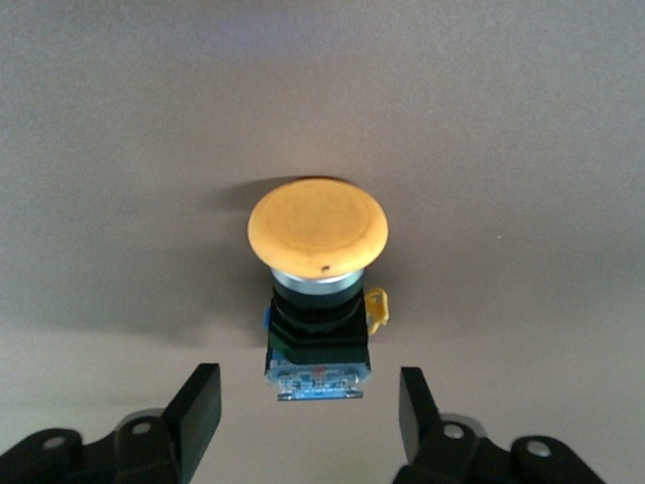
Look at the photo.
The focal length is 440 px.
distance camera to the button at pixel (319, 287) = 120 millimetres.
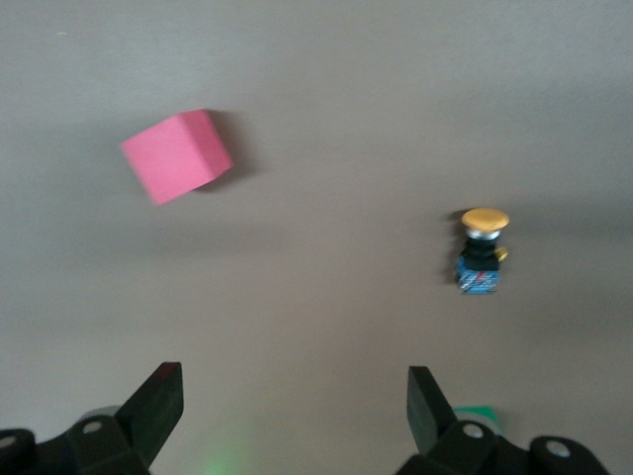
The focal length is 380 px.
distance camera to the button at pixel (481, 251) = 359 millimetres.
